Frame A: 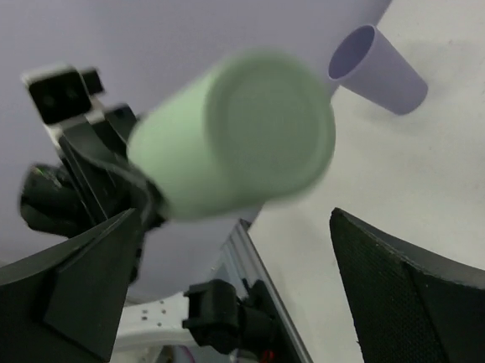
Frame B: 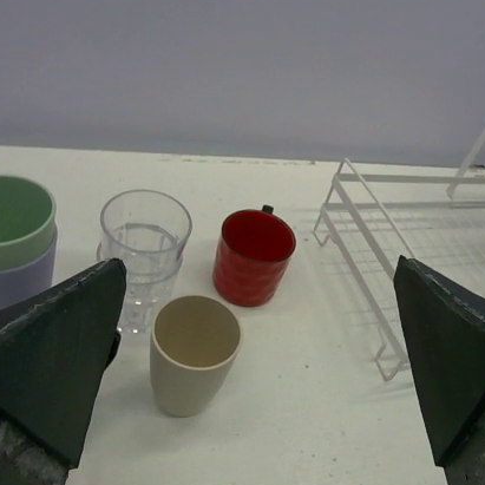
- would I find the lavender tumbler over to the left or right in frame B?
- left
